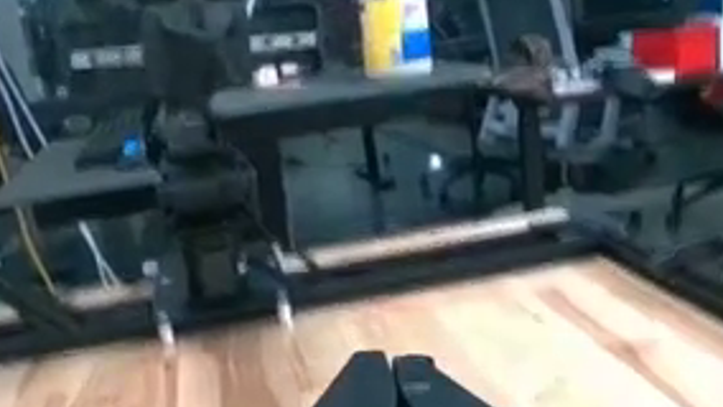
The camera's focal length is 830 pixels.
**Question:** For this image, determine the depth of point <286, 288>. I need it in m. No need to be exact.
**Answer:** 0.8 metres.

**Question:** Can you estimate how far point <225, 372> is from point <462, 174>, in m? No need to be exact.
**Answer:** 3.0 metres.

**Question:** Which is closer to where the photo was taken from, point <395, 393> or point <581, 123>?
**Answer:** Point <395, 393>.

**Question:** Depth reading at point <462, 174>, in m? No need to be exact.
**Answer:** 3.6 metres.

